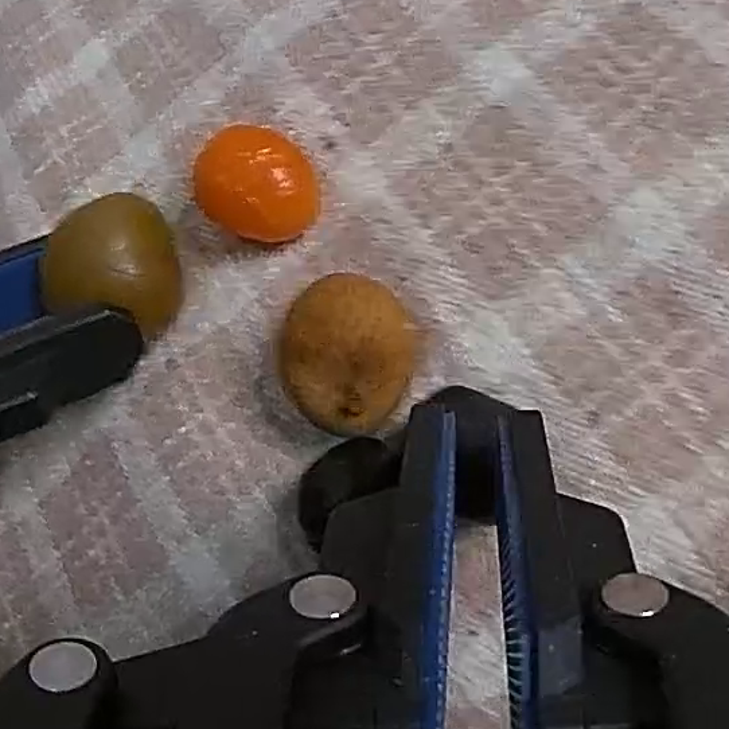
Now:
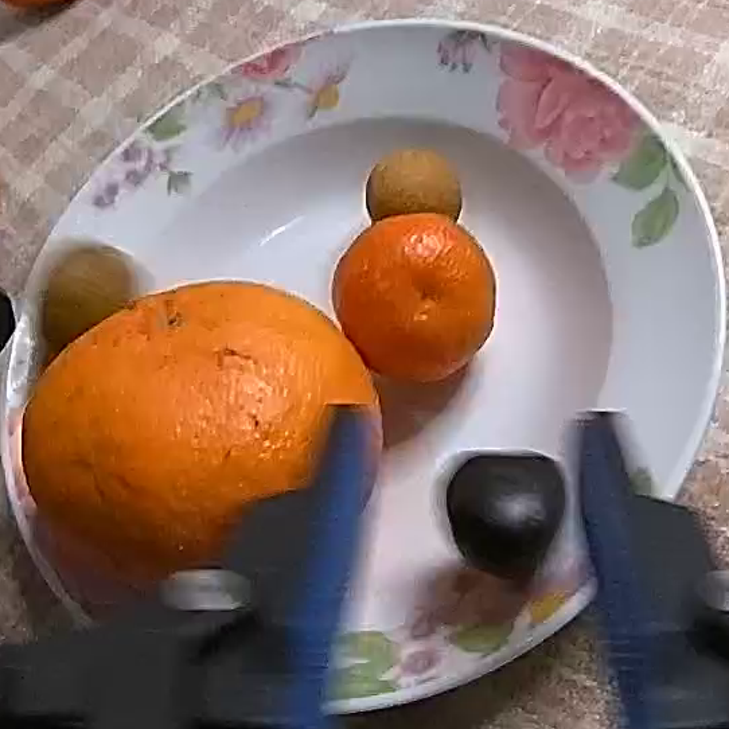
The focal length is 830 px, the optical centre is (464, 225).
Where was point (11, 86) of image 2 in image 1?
[422, 68]
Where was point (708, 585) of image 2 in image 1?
on the gripper
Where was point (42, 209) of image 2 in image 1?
hidden
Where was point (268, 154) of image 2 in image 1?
out of view
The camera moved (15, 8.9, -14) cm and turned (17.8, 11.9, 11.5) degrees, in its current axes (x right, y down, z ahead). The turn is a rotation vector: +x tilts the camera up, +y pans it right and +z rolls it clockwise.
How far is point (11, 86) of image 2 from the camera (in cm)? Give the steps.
Match in image 1: (422, 68)
Lens distortion: too large to triangulate
Estimated depth ≈ 32.1 cm
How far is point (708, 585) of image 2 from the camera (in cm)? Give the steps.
Match in image 1: it moves with the camera, so can't triangulate
Estimated depth ≈ 8.1 cm
